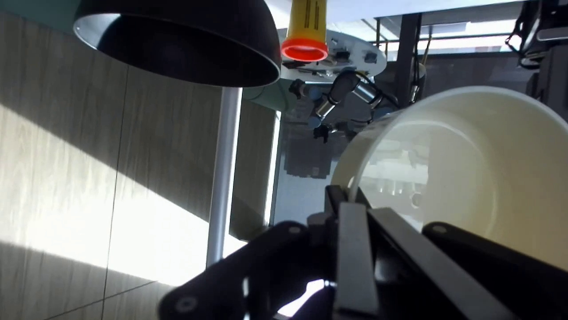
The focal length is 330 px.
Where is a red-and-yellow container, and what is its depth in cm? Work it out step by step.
Pixel: (304, 48)
Opposite edges: (287, 30), (325, 30)
Span in pixels = 325 − 287 = 38 px
Physical span ≈ 4.1 cm
Distance from the camera = focal length × physical span / span in pixels = 330 × 4.1 / 38 = 35.6 cm
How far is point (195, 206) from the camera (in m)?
2.82
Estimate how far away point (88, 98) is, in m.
1.94
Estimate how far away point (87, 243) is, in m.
2.06
